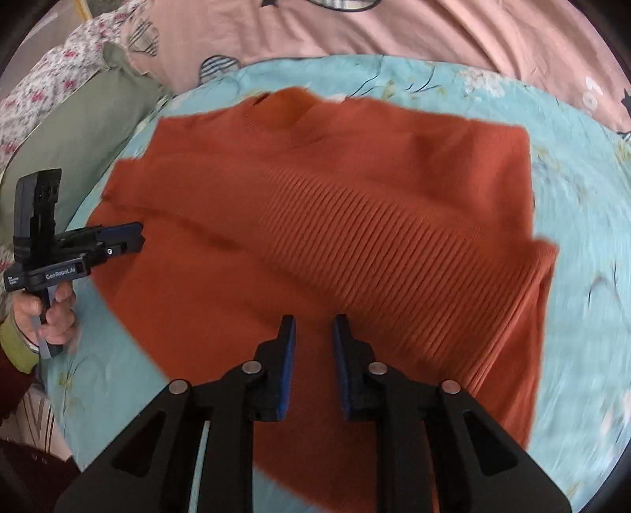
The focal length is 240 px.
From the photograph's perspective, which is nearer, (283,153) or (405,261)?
(405,261)

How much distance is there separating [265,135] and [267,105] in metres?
0.05

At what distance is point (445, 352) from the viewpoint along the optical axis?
89 millimetres

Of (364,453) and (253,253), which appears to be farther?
(253,253)

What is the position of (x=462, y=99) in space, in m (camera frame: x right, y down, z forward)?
(0.170, -0.182, 0.189)

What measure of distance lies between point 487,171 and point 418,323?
0.11 m

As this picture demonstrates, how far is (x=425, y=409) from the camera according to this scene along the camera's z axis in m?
0.06

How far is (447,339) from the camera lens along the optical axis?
90 millimetres

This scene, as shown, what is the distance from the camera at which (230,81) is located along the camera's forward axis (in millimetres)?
349

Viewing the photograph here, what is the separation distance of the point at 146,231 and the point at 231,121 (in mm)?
162

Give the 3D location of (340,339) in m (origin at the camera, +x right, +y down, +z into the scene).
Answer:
(0.012, 0.034, 0.099)

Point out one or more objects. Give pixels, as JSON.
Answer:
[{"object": "green pillow", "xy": [82, 130]}, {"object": "blue sheet", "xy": [572, 189]}, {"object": "floral cushion", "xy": [47, 75]}]

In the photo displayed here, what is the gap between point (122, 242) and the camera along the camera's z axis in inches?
7.28

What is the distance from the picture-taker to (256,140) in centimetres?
22.3

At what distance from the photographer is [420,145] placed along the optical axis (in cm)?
14.8

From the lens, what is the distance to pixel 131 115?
1.329 feet

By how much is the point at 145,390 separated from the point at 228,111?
12.70 inches

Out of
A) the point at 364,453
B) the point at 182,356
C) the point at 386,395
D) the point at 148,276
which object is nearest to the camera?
the point at 386,395
